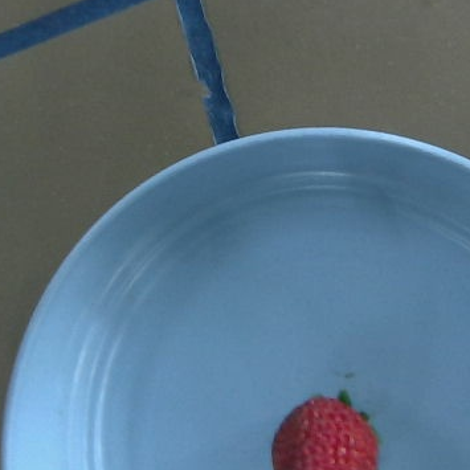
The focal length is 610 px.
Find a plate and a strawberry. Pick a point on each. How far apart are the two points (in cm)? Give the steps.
Plate: pixel (293, 265), depth ≈ 20.3 cm
Strawberry: pixel (325, 450), depth ≈ 18.7 cm
Gap across the image ≈ 5.5 cm
Depth gap = 20.3 − 18.7 = 1.6 cm
Straight-line distance = √(gap across the image² + depth gap²) = √(5.5² + 1.6²) = 5.7 cm
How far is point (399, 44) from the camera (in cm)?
20.6
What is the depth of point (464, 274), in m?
0.190
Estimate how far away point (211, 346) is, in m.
0.207
